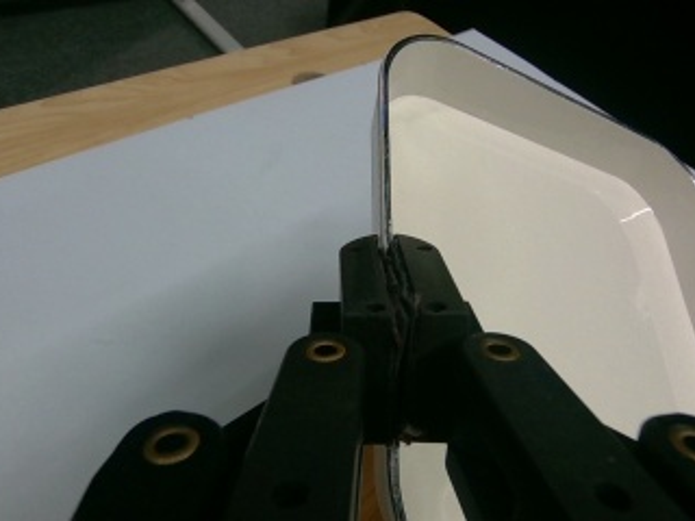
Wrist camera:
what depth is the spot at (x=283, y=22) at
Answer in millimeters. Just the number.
1691
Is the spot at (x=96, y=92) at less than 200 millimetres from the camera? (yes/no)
No.
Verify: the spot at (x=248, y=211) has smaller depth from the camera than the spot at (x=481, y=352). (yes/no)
No.
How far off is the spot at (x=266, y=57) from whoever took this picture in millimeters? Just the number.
481
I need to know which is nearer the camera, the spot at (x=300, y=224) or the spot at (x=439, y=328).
spot at (x=439, y=328)
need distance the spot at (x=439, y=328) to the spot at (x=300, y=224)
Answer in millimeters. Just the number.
259
